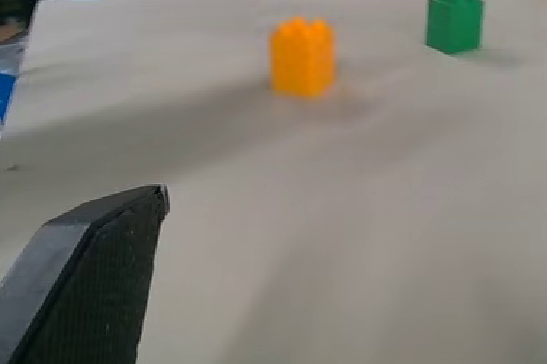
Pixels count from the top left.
Estimate the camera's range to the green cube at [454, 13]. Report lengths in centimetres. A rough figure will do. Reply in plain English.
Maybe 42 centimetres.

How wide do my fingers need to spread to hold the orange-yellow cube at [303, 47], in centimetres? A rough figure will do. Reply in plain English.
I'd say 4 centimetres.

